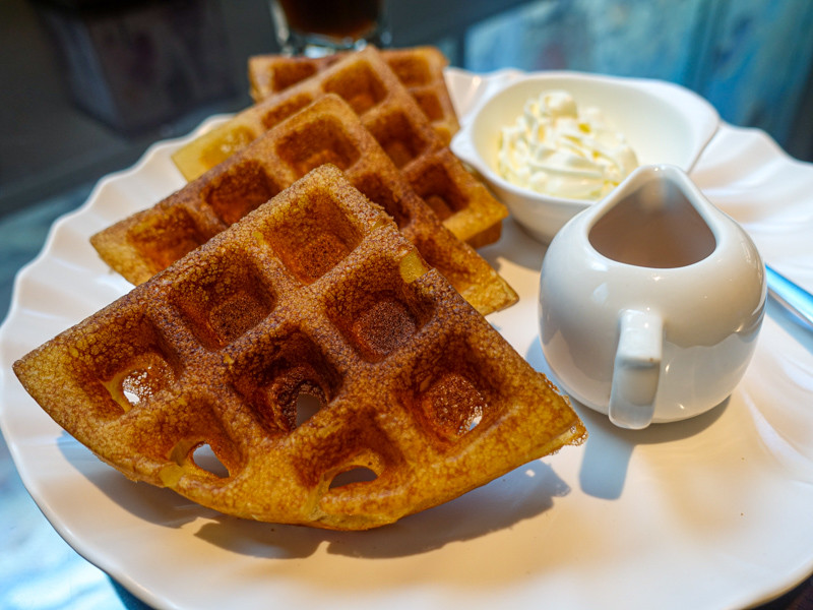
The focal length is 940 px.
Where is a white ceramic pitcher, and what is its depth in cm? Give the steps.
Position in the image: (650, 301)
Edge pixels: (632, 427), (671, 167)
Apparent size = √((671 − 632)² + (427 − 167)²) = 263 px
Actual size ≈ 6.2 cm
Depth = focal length × actual size ÷ apparent size = 940 × 6.2 ÷ 263 = 22.2 cm
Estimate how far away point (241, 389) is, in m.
0.226
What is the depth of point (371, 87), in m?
0.326
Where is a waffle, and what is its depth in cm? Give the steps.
Position in the image: (303, 372)
Edge pixels: (14, 364), (571, 409)
Apparent size = √((571 − 14)² + (409 − 364)²) = 559 px
Actual size ≈ 13.5 cm
Depth = focal length × actual size ÷ apparent size = 940 × 13.5 ÷ 559 = 22.7 cm
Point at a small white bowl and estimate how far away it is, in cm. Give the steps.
Position in the image: (622, 106)
Edge pixels: (461, 159), (713, 108)
Apparent size = √((713 − 461)² + (159 − 108)²) = 257 px
Actual size ≈ 8.8 cm
Depth = focal length × actual size ÷ apparent size = 940 × 8.8 ÷ 257 = 32.2 cm
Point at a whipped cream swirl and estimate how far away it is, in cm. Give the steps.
Position in the image: (564, 149)
Edge pixels: (501, 135), (636, 166)
Apparent size = √((636 − 501)² + (166 − 135)²) = 139 px
Actual size ≈ 4.5 cm
Depth = focal length × actual size ÷ apparent size = 940 × 4.5 ÷ 139 = 30.4 cm
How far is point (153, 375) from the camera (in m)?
0.237
